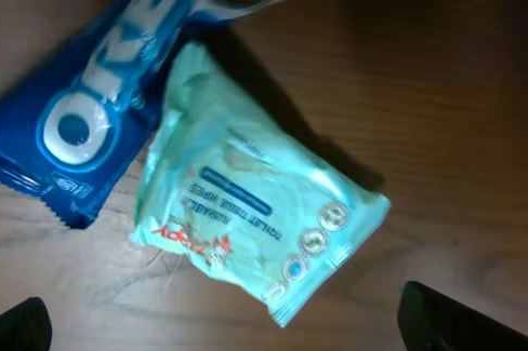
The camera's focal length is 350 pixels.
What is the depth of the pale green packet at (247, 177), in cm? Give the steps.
Physical size: about 6.3 cm
Endpoints: (185, 253), (283, 134)
Size in the image = sqrt((283 - 185)^2 + (253 - 134)^2) = 154 px
Depth = focal length * physical size / size in the image = 350 * 6.3 / 154 = 14.3 cm
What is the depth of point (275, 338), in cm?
22.7
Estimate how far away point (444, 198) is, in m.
0.199
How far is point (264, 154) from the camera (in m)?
0.140
